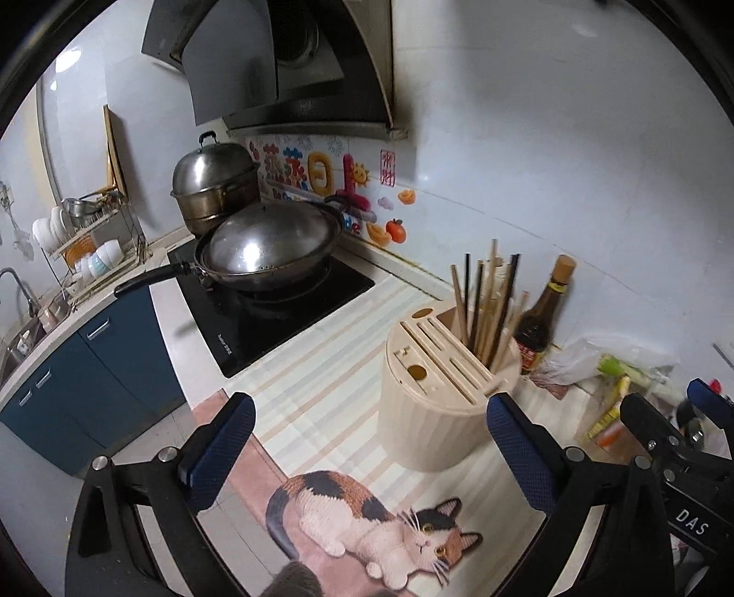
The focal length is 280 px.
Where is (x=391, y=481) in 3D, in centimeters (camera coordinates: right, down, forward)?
(3.1, 24.0, 34.7)

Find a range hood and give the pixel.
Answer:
(284,60)

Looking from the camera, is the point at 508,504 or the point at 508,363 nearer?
the point at 508,363

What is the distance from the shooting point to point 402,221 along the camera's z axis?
600 millimetres

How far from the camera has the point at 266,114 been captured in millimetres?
595

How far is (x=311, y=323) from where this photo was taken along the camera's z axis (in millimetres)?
574

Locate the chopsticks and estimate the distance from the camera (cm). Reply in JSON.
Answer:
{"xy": [486, 303], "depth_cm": 25.8}

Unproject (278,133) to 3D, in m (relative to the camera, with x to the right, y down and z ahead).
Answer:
(-0.248, -0.483, 0.623)

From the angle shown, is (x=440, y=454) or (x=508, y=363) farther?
(x=440, y=454)

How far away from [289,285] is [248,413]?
1.475 ft

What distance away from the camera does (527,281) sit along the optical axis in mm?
446

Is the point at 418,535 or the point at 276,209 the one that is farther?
the point at 276,209

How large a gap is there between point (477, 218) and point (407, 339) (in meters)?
0.306

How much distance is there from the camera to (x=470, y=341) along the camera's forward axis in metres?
0.271

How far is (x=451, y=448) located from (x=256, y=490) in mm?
284

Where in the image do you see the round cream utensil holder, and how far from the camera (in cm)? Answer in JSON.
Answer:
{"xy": [431, 400], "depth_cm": 23.2}

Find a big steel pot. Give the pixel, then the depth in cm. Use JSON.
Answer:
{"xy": [213, 184], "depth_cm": 64.7}

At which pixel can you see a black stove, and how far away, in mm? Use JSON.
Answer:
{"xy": [270, 312], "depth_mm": 595}

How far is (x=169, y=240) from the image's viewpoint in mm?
894

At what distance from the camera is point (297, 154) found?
735 millimetres

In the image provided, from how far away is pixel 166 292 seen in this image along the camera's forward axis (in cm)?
67.4

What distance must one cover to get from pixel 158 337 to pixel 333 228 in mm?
931

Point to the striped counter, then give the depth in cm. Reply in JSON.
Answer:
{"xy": [316, 363], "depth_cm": 50.4}
